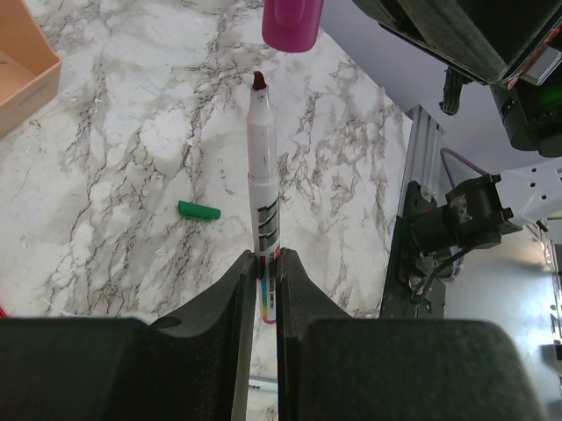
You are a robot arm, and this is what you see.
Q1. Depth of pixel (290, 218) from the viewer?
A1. approximately 40.6 cm

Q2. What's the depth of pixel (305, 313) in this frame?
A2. approximately 8.1 cm

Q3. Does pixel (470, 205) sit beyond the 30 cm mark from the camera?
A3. yes

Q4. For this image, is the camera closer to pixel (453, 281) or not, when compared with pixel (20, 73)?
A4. no

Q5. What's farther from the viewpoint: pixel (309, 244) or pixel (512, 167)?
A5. pixel (512, 167)

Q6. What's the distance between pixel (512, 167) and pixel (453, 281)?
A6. approximately 35.0 cm

